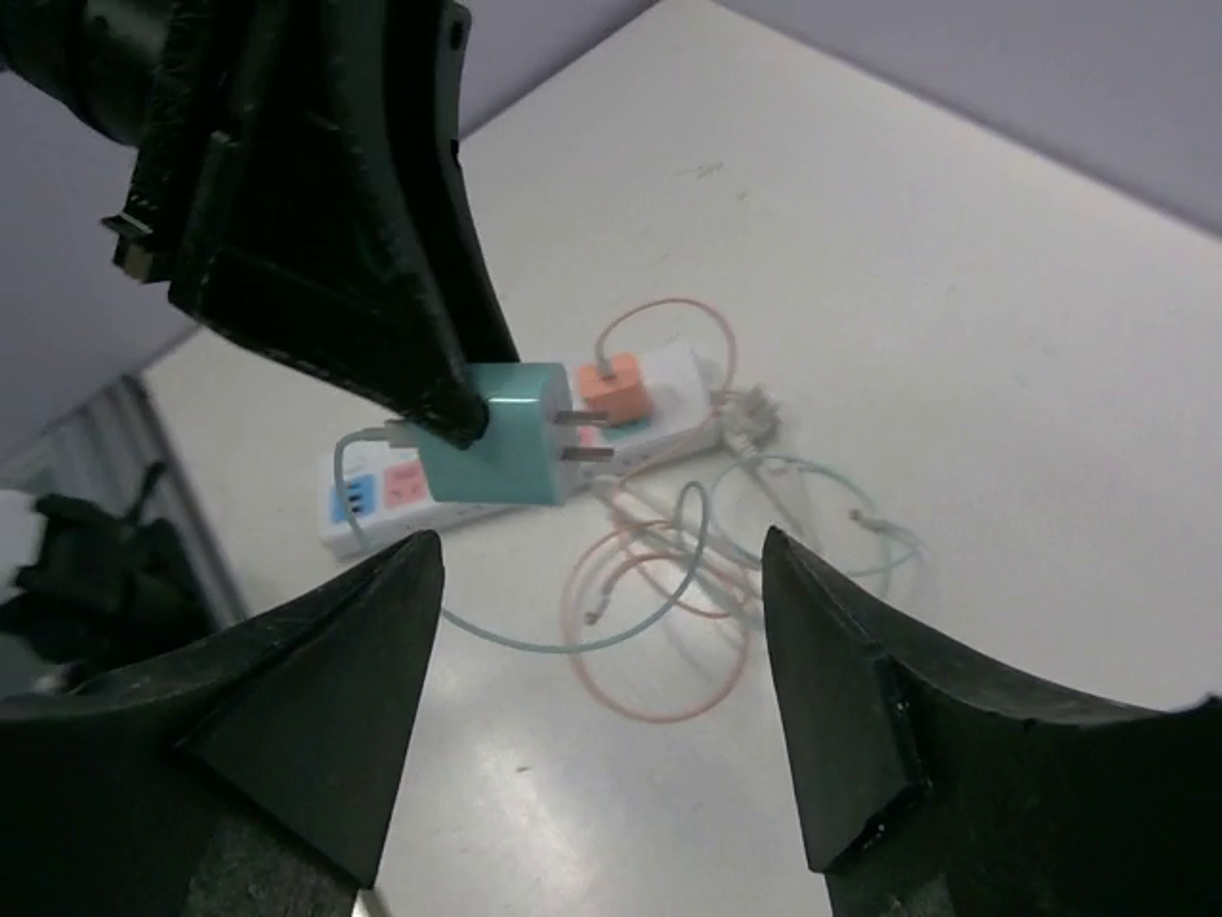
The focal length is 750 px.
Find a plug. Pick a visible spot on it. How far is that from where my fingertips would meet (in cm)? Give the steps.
Where the fingertips would meet: pixel (599, 548), depth: about 14.9 cm
Plug: pixel (527, 457), depth: about 21.1 cm
Forward = object depth - fingertip depth = 21.1 - 14.9 = 6.2 cm
Right of the fingertips: about -2.2 cm
Down from the fingertips: about -1.8 cm
Straight-line distance = sqrt(forward^2 + right^2 + down^2) = sqrt(6.2^2 + (-2.2)^2 + (-1.8)^2) = 6.8 cm
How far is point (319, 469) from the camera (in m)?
0.600
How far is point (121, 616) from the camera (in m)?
0.485
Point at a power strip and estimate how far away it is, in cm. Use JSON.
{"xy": [384, 478], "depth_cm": 55.1}
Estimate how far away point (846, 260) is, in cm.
58.3
